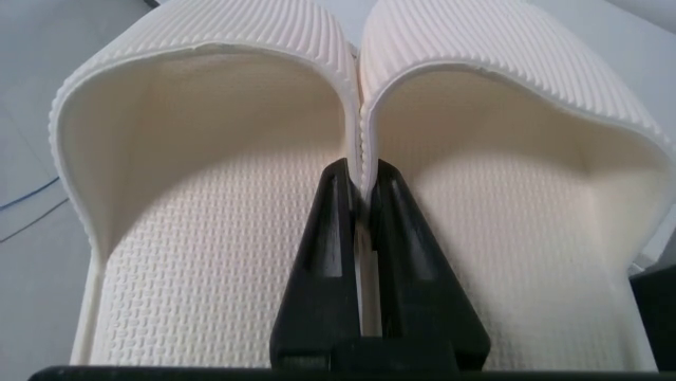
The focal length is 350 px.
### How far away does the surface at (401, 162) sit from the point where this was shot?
19.5 centimetres.

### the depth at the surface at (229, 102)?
20.9 centimetres.

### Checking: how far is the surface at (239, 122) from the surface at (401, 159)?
10.2 centimetres.

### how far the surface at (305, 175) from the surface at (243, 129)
5.1 centimetres.

